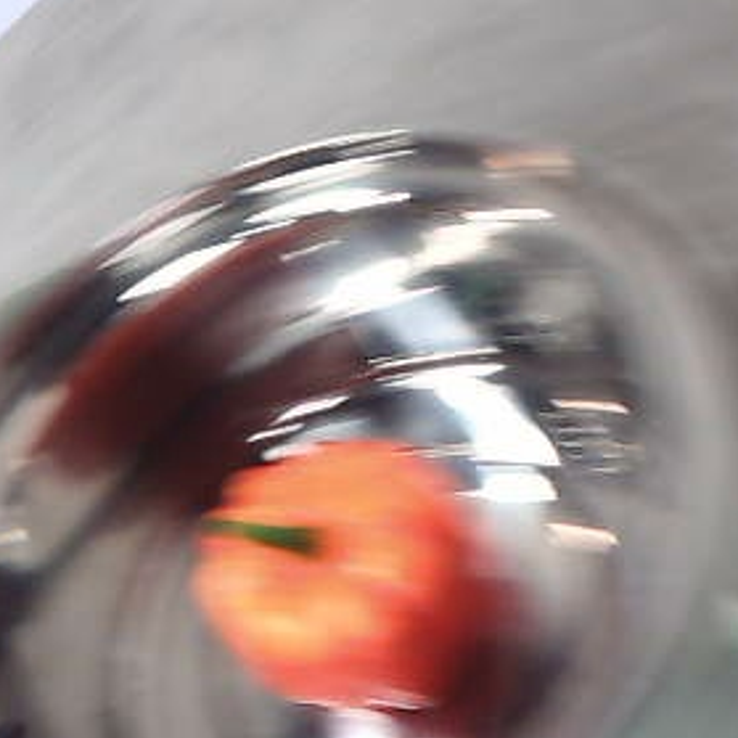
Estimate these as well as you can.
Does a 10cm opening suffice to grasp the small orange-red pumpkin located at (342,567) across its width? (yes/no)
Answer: Yes
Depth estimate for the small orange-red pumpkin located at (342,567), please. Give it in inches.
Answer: 12.4
